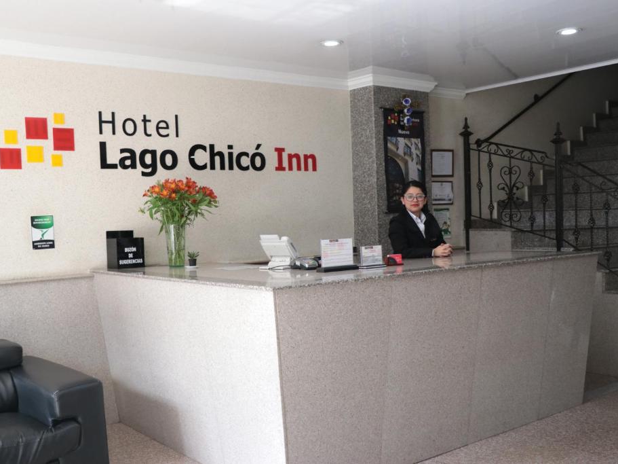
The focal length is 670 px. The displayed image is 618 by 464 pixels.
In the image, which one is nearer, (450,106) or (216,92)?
(216,92)

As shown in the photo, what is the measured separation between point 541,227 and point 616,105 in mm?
2928

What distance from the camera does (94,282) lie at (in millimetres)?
4875

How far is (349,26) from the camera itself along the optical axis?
182 inches

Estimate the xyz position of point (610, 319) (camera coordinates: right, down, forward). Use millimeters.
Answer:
(2552, 741, 5738)

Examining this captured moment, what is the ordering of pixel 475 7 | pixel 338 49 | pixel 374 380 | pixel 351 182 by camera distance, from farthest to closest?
1. pixel 351 182
2. pixel 338 49
3. pixel 475 7
4. pixel 374 380

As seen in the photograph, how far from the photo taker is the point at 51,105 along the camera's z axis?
4.79 m

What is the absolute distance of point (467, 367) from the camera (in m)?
4.09

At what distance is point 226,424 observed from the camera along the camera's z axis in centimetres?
366

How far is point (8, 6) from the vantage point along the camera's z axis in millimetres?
3955

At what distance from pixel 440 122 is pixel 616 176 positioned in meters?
2.01

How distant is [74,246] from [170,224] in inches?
28.2

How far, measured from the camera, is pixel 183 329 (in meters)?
3.93

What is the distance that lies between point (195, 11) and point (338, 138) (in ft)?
8.25

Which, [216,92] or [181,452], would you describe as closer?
[181,452]

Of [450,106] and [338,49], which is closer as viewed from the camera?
[338,49]

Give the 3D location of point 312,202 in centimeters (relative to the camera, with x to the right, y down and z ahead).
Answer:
(3, -28, 626)

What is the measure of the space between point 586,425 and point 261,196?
3104mm

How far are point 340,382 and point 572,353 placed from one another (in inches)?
85.0

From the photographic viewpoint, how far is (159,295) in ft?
13.6

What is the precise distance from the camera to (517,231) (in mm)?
6805

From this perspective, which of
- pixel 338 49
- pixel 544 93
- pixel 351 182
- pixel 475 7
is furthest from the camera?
pixel 544 93

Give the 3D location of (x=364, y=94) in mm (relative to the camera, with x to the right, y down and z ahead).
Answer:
(525, -1294, 6375)
